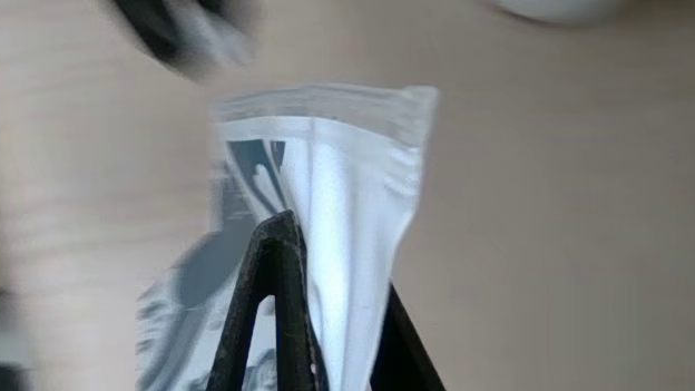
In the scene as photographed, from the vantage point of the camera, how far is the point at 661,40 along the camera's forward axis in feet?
1.19

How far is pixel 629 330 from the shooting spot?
30.3 cm

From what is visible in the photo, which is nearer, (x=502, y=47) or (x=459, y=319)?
(x=459, y=319)

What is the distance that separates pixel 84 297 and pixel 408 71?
0.590 feet

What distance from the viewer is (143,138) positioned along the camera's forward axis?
0.32m

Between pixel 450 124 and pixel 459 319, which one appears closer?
pixel 459 319

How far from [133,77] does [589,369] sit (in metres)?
0.23

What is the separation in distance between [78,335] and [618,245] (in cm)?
23.1

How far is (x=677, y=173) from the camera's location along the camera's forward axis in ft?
1.10

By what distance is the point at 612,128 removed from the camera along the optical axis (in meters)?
0.34

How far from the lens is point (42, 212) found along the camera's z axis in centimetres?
29.9

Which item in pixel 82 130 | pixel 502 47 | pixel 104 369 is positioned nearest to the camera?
pixel 104 369

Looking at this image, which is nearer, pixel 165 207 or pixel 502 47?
pixel 165 207

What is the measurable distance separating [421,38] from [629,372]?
6.86 inches

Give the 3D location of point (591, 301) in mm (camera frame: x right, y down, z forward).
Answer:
(99, 44, 307)

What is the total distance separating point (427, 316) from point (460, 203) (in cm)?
5.4

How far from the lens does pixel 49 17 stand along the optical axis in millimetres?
332

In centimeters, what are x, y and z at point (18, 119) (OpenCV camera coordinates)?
(-15.1, -3.6, 31.3)

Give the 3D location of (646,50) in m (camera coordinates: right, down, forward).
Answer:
(0.137, -0.067, 0.360)

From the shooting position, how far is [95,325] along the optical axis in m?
0.28

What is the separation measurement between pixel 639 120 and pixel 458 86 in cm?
8.2

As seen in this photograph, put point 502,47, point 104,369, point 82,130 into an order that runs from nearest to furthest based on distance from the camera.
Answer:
point 104,369 < point 82,130 < point 502,47

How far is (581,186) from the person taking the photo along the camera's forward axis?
329 millimetres
